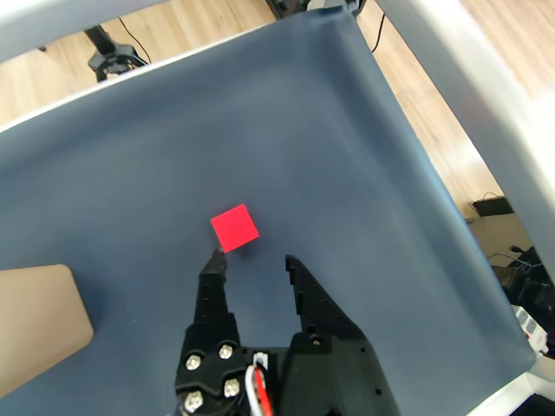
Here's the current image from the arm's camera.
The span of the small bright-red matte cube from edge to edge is 0.029 meters.
